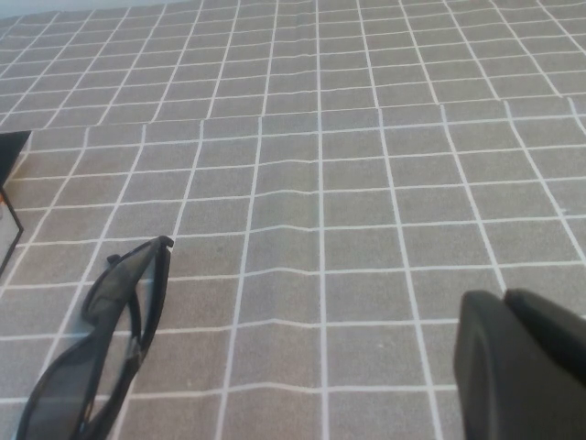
- Taking the point at (23, 278) as the closer one, how much farther is the point at (269, 63)? Roughly is fine.
- The point at (269, 63) is farther by 21 centimeters.
- Given the point at (493, 337) and the point at (222, 182), return the one closer to the camera.
- The nearer one is the point at (493, 337).
- Which of the two, the point at (244, 198) or the point at (273, 55), is further from the camera?
- The point at (273, 55), it's more distant.
- Along the viewing direction, how far away is the point at (269, 17)? Roughly is fine.
- It's roughly 66 centimeters from the lens.
- Find the distance between the point at (269, 17) and the point at (222, 182). Roughly is fine.
- Estimated: 33 centimeters.
- Measure the point at (244, 198) to the point at (493, 337), straight line. Roughly is fine.
- Around 31 centimeters, point to point.
